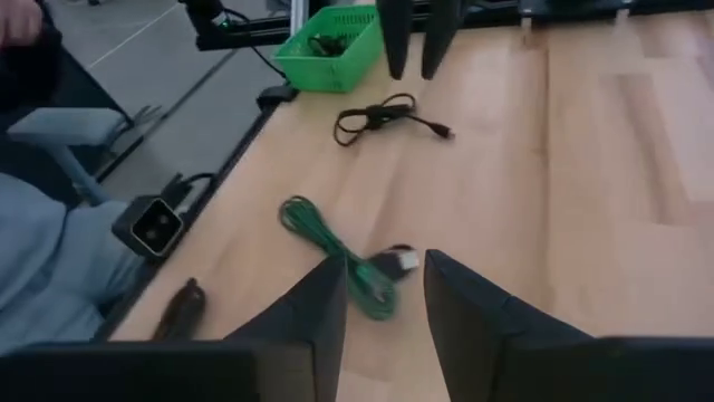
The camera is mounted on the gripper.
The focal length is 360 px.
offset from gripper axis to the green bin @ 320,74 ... 54 mm to the left, then 48 mm up
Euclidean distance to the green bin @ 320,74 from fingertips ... 407 mm
